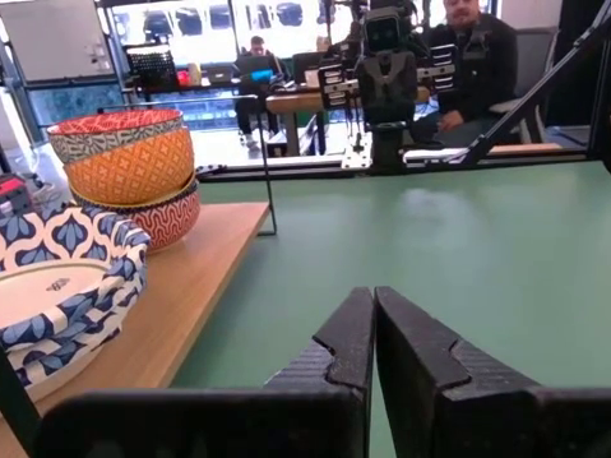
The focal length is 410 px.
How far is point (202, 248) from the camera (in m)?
0.43
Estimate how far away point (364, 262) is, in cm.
48.0
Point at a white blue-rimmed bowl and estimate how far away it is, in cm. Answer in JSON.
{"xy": [50, 265], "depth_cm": 37.0}
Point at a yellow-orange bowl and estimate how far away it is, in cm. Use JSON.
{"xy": [140, 171], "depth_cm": 37.9}
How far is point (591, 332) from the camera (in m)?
0.34
